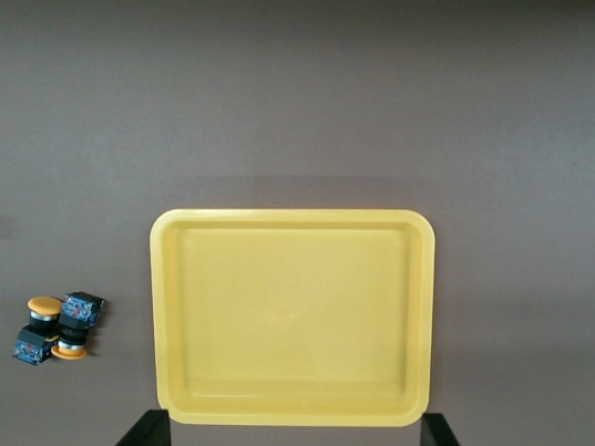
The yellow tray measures 333 mm across.
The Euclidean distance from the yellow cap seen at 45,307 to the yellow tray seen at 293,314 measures 303 mm.
